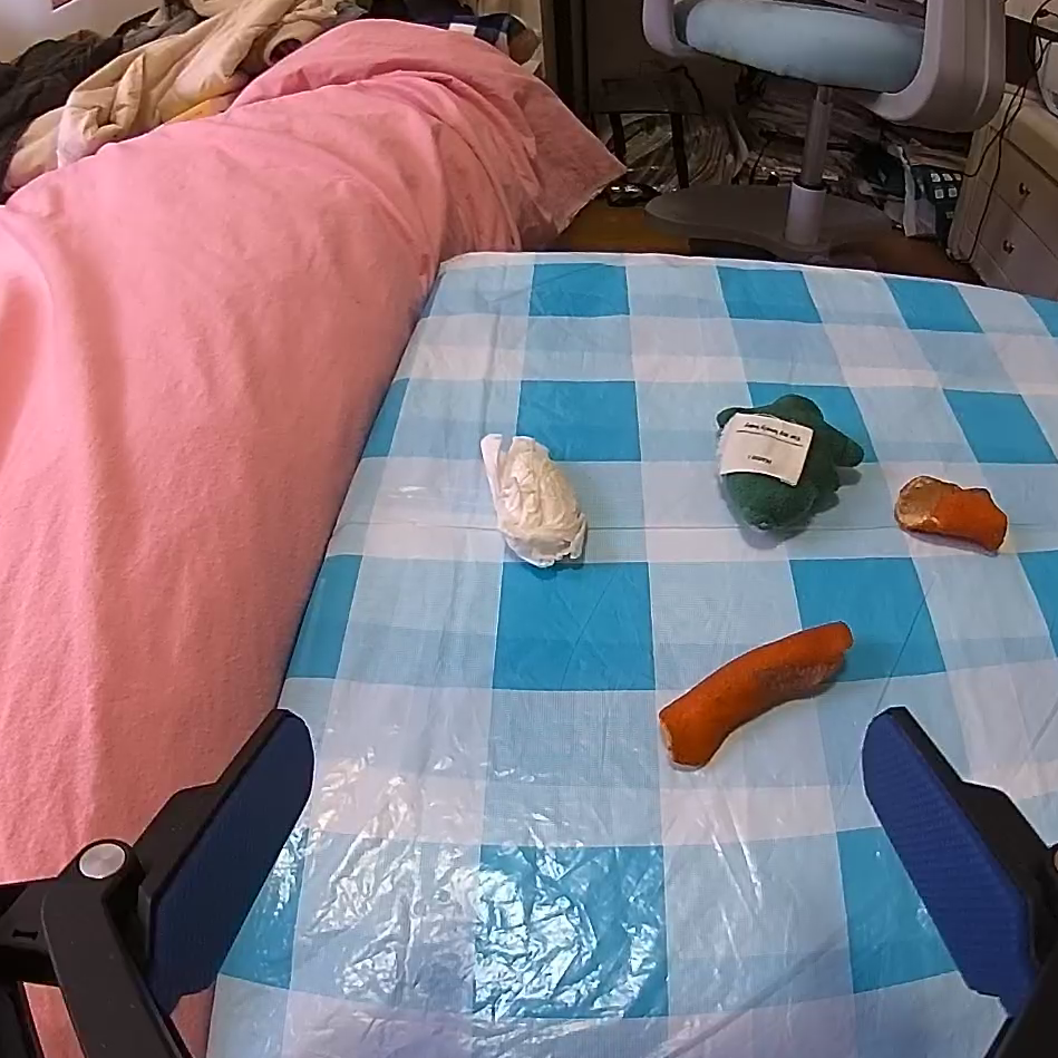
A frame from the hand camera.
1. If columns are counted from the image's right edge, is the white label at column 753, row 446's column number minus the white tissue at column 542, row 521's negative or positive?
negative
2. Which of the two gets the smaller horizontal pixel coordinate, the white label at column 753, row 446 or the white tissue at column 542, row 521?
the white tissue
